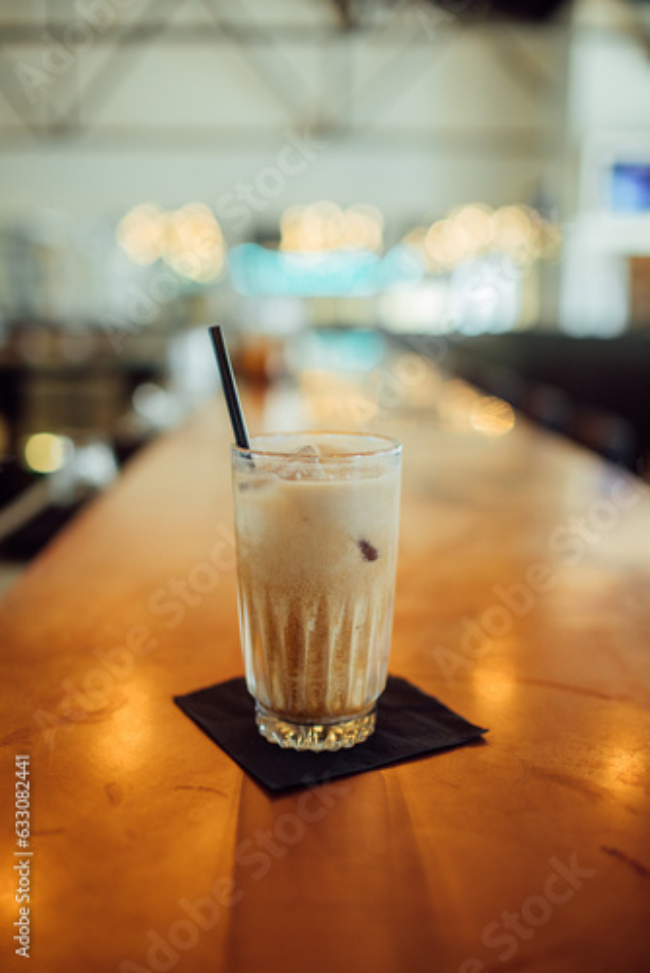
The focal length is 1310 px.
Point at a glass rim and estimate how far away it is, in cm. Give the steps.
Position in the image: (322, 432)
Edge pixels: (230, 446), (399, 444)
Span in pixels = √((399 − 230)² + (446 − 444)²) = 169 px
Real span ≈ 8.1 cm
Distance = focal length × real span ÷ span in pixels = 1310 × 8.1 ÷ 169 = 62.8 cm
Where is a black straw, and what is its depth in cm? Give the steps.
Position in the image: (230, 388)
Edge pixels: (215, 325), (244, 448)
Span in pixels = √((244 − 215)² + (448 − 325)²) = 126 px
Real span ≈ 6.0 cm
Distance = focal length × real span ÷ span in pixels = 1310 × 6.0 ÷ 126 = 62.4 cm
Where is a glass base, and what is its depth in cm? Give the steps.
Position in the image: (316, 730)
Edge pixels: (259, 730), (372, 732)
Span in pixels = √((372 − 259)² + (732 − 730)²) = 113 px
Real span ≈ 5.2 cm
Distance = focal length × real span ÷ span in pixels = 1310 × 5.2 ÷ 113 = 60.3 cm
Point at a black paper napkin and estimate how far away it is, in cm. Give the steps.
Position in the image: (302, 769)
Edge pixels: (209, 734), (485, 730)
Span in pixels = √((485 − 209)² + (734 − 730)²) = 276 px
Real span ≈ 12.8 cm
Distance = focal length × real span ÷ span in pixels = 1310 × 12.8 ÷ 276 = 60.8 cm
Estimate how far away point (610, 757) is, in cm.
59.1
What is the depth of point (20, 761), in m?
0.584
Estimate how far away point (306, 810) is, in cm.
54.8
